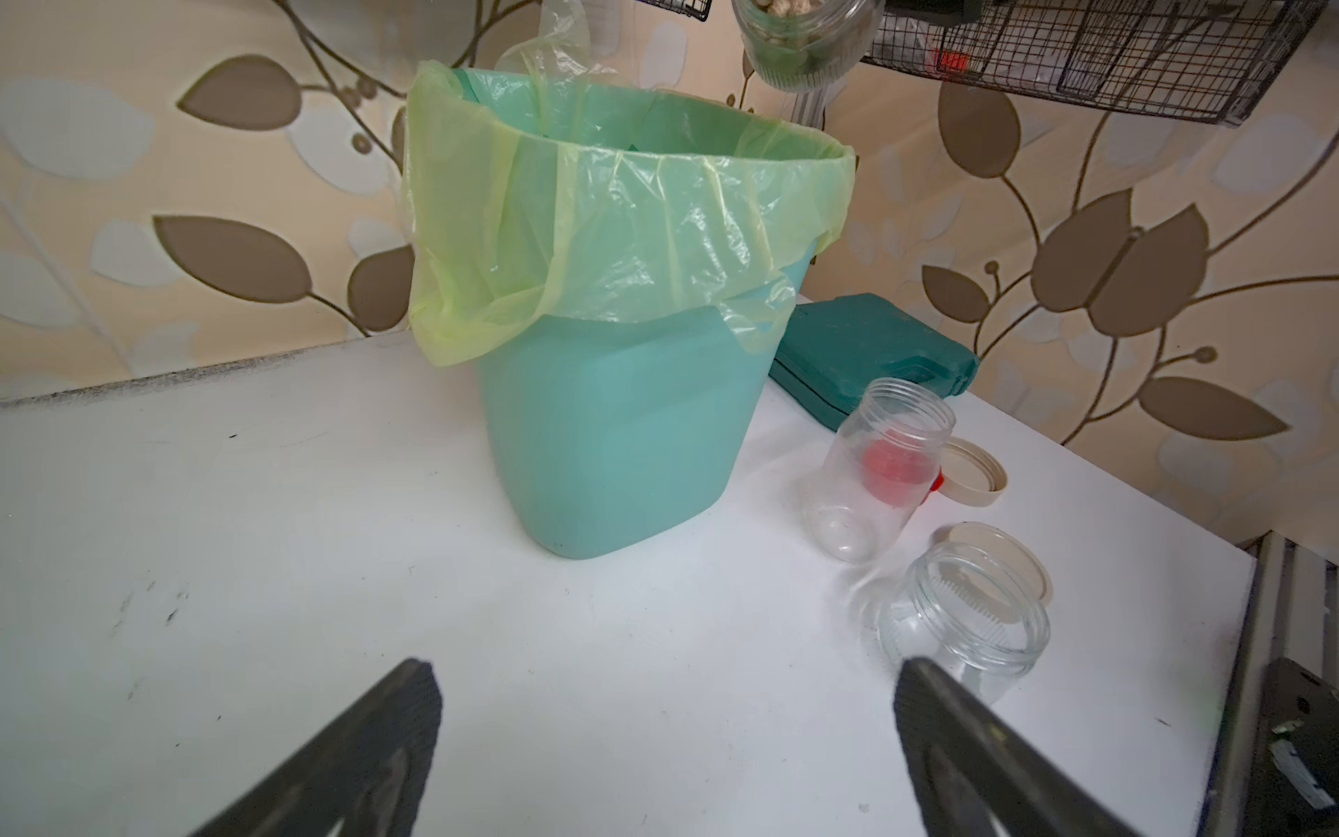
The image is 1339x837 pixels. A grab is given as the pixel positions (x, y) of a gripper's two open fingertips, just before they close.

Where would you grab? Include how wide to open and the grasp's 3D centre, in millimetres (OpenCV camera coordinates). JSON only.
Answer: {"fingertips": [[835, 412], [954, 472]], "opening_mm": 88, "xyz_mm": [164, 16, 342]}

